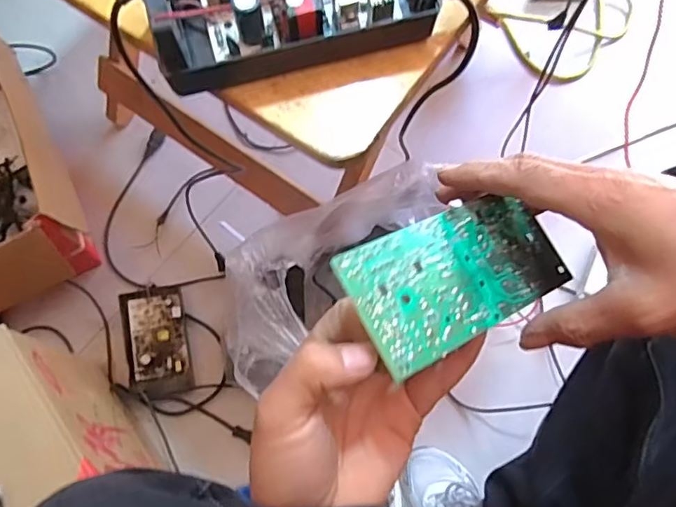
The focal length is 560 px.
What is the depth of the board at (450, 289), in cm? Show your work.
Edges: (361, 324), (541, 224)
Physical size ≈ 10.9 cm
Size in the image = sqrt((541 - 361)^2 + (324 - 224)^2) = 206 px
Depth = focal length * physical size / size in the image = 560 * 10.9 / 206 = 29.6 cm
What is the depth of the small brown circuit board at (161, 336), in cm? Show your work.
Edges: (150, 287), (163, 399)
Physical size ≈ 17.4 cm
Size in the image = sqrt((163 - 150)^2 + (399 - 287)^2) = 113 px
Depth = focal length * physical size / size in the image = 560 * 17.4 / 113 = 86.2 cm
